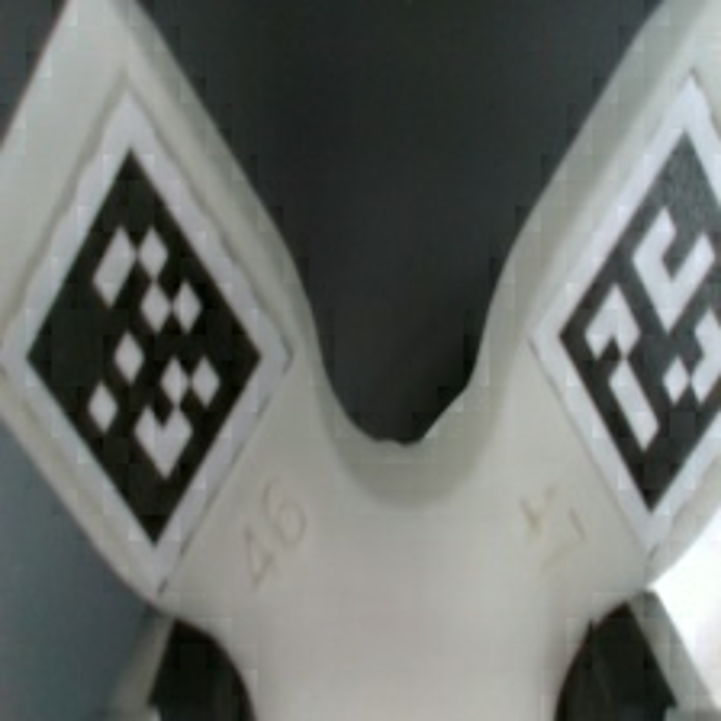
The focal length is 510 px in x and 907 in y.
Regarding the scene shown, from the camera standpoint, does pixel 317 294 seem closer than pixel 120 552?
No

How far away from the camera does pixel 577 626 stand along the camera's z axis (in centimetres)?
7.1

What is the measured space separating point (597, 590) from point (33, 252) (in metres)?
0.076

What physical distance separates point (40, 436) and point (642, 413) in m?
0.076

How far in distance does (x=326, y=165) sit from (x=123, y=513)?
0.095m

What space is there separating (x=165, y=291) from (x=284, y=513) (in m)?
0.022

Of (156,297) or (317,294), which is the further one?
(317,294)

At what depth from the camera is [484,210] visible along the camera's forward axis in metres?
0.155

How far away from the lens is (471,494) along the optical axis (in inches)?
2.63

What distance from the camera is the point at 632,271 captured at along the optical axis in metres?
0.062

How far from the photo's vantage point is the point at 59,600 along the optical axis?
16.4cm

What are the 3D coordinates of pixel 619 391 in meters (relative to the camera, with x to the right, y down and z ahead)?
(0.032, 0.003, 0.064)

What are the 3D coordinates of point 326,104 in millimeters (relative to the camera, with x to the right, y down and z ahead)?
(-11, -40, 146)

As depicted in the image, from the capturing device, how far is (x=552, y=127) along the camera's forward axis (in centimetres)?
15.2

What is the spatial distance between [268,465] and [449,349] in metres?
0.104

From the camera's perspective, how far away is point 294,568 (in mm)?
69

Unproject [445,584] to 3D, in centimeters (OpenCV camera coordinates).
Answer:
(1.1, 1.8, 6.9)

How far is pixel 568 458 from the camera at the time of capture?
6.6 centimetres

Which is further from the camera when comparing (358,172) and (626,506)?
(358,172)

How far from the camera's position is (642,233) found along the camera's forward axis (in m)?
0.061

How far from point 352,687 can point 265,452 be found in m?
0.023
